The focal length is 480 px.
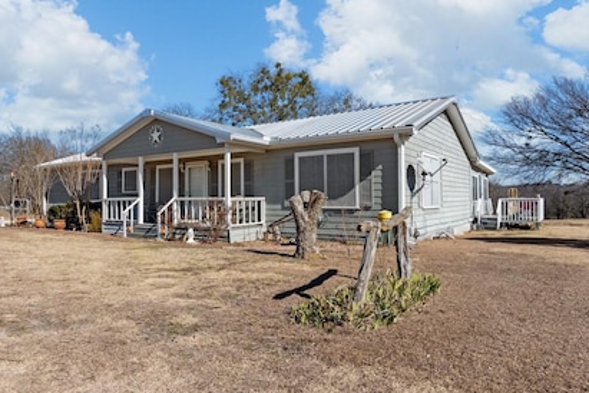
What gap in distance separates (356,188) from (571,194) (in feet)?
85.8

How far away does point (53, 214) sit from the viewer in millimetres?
18349

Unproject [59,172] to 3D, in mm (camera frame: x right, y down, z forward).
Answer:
(-9369, -939, 18444)

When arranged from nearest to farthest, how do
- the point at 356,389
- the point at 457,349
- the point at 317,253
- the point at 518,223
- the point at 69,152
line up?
the point at 356,389, the point at 457,349, the point at 317,253, the point at 518,223, the point at 69,152

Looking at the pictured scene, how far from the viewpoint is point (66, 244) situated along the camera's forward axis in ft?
38.7

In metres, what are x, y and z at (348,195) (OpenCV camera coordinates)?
(1.35, -0.02, 12.49)

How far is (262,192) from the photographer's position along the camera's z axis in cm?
1406

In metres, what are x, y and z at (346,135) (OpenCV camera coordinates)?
(1.25, -1.51, 12.15)

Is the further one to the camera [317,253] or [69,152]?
[69,152]

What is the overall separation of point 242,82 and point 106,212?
21.4 metres

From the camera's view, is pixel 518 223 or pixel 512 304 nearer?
pixel 512 304

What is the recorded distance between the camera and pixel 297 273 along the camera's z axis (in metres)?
7.61

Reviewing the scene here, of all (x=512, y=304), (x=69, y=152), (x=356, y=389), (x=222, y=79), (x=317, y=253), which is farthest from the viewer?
(x=222, y=79)

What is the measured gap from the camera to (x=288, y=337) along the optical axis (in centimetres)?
435

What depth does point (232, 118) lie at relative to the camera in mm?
34978

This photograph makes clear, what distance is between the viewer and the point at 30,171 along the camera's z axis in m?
19.7

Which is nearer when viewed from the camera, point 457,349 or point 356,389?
point 356,389

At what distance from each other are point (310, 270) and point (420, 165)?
20.5 ft

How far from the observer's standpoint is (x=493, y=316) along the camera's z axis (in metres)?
5.26

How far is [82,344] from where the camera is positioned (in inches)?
158

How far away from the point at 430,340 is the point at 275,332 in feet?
4.47

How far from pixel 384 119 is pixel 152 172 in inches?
349

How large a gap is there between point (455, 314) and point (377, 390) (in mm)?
2312
